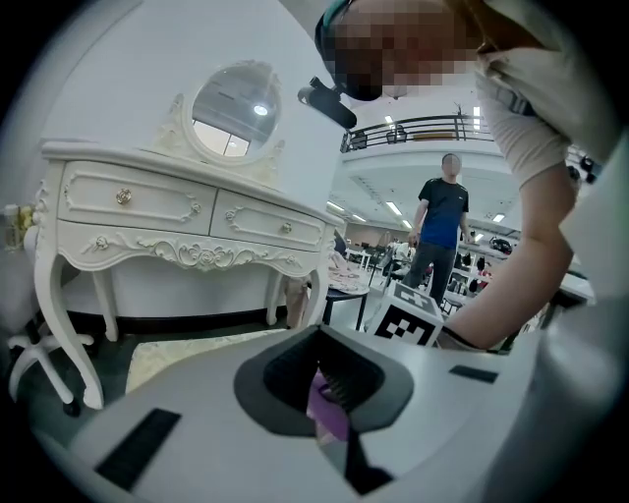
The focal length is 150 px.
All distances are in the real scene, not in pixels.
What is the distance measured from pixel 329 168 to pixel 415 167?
2.303m

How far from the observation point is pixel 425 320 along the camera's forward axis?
11.1cm

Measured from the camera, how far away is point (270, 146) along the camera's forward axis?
699 mm

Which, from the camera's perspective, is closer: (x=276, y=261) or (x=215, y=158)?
(x=276, y=261)

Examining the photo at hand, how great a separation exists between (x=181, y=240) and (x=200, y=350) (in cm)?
23.6

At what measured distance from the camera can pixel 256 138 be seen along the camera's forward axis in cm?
66.7

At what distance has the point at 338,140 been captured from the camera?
3.456ft

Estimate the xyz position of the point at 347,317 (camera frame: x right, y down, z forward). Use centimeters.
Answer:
(35.6, 72.0, 149.9)

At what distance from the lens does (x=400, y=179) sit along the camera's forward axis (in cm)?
300.4

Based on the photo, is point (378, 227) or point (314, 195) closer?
point (314, 195)

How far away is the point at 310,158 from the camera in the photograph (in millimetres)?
905

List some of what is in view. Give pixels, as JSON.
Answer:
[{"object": "person", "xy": [437, 230]}]

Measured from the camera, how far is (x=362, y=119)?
344.5 centimetres

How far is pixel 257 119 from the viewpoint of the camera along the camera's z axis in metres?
0.635

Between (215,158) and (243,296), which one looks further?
(243,296)

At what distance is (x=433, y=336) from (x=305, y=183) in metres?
1.000

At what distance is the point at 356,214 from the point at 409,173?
3047 mm

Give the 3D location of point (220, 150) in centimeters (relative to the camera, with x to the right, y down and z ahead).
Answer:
(-45.8, -49.3, 56.7)
